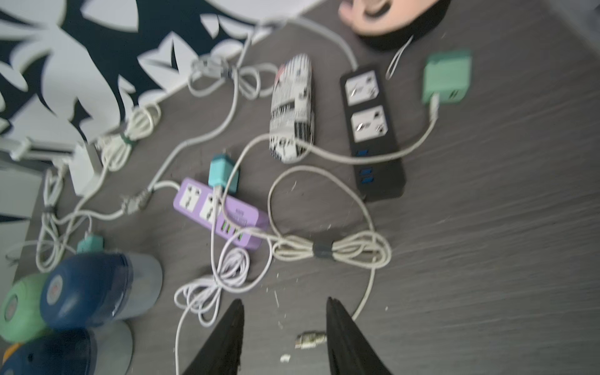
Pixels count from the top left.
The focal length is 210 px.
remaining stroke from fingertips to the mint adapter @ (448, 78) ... 19.5 cm
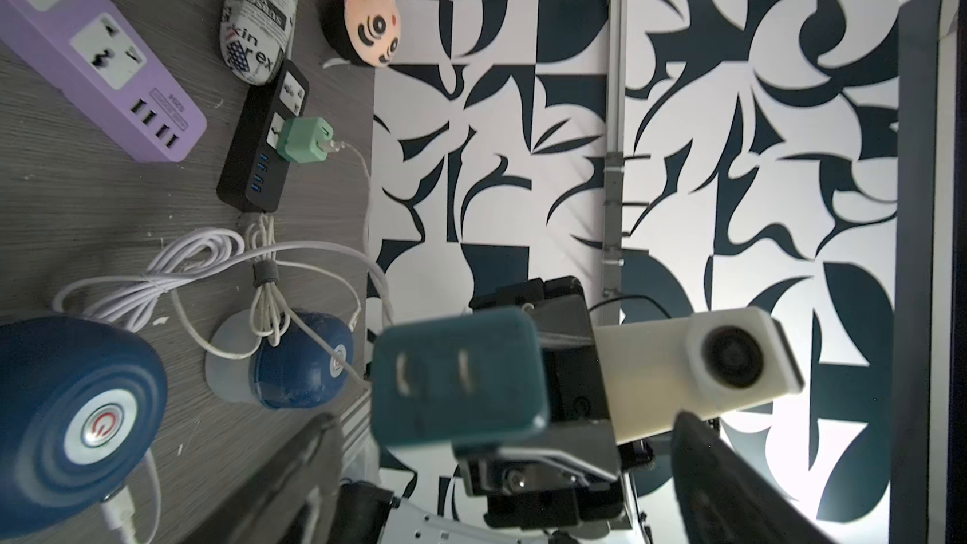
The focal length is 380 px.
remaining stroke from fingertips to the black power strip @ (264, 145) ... 31.9 cm
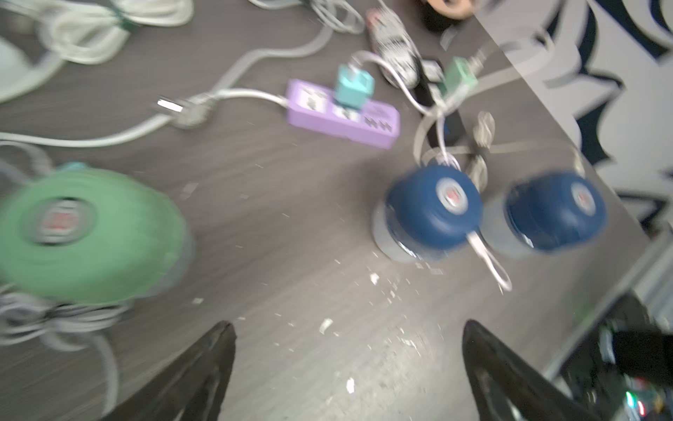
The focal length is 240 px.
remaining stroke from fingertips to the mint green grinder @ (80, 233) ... 5.8 cm
